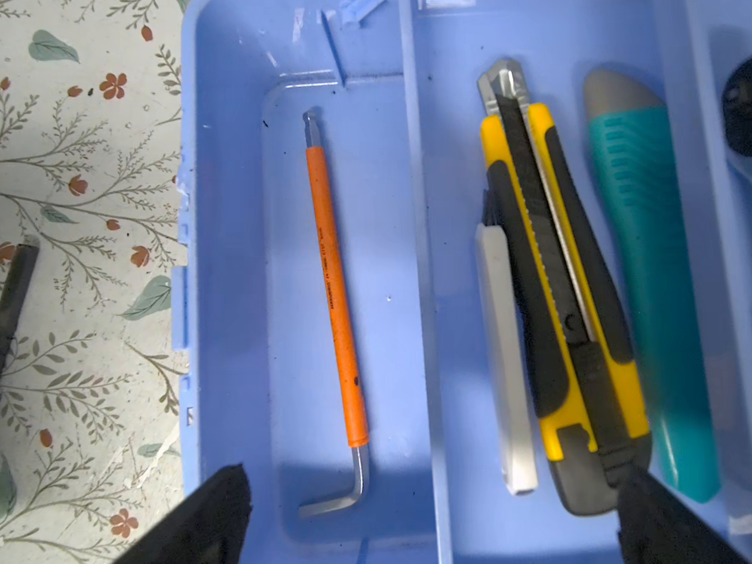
A box must be placed so both the orange-sleeved hex key @ (317, 161) and the yellow-and-black utility knife @ (580, 351) are to its left in the image. Which one should it sit just beside, the orange-sleeved hex key @ (317, 161) or the yellow-and-black utility knife @ (580, 351)?
the yellow-and-black utility knife
Suppose someone at the camera is told the yellow-and-black utility knife @ (580, 351) is rightward of the orange-sleeved hex key @ (317, 161). Were they told the truth?
yes
